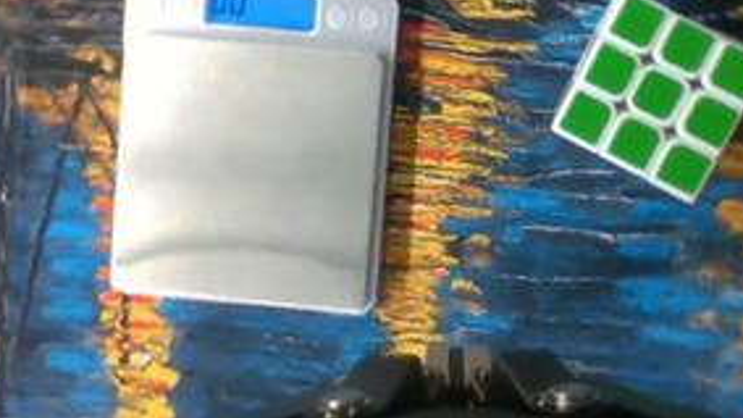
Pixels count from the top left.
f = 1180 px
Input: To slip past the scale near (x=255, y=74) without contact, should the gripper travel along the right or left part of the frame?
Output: Right
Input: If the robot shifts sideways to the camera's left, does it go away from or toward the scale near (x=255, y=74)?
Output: Toward
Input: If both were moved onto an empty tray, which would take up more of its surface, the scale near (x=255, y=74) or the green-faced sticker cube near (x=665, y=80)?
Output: The scale
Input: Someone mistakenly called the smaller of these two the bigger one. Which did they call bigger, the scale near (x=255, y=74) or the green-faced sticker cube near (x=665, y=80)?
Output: The green-faced sticker cube
